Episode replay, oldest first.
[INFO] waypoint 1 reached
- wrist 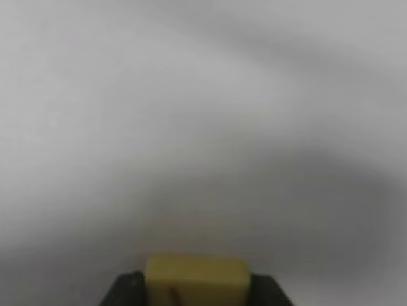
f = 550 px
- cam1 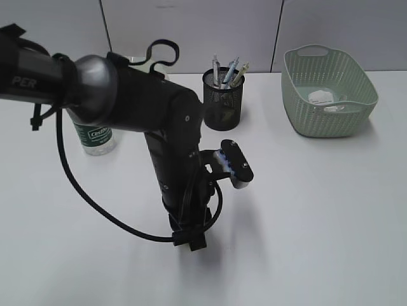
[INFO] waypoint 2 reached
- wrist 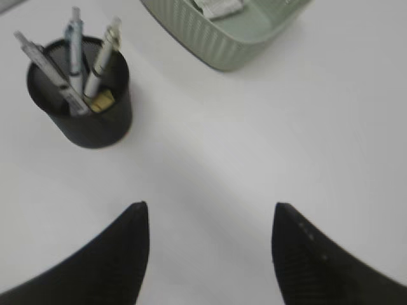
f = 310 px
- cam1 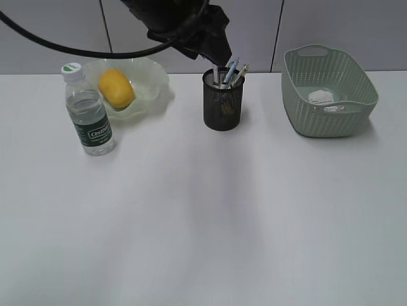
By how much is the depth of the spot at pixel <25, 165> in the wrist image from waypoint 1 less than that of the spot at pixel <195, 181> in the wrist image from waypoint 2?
240 millimetres.
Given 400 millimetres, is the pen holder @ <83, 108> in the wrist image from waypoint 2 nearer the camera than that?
Yes.
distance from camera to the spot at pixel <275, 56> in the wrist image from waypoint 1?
111 millimetres.
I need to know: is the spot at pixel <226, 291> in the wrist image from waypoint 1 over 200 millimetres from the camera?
No.
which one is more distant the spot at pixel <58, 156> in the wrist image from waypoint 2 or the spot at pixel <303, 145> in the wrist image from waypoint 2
The spot at pixel <303, 145> in the wrist image from waypoint 2.
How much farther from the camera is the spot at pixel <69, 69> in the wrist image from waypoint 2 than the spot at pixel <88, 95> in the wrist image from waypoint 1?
169 millimetres.
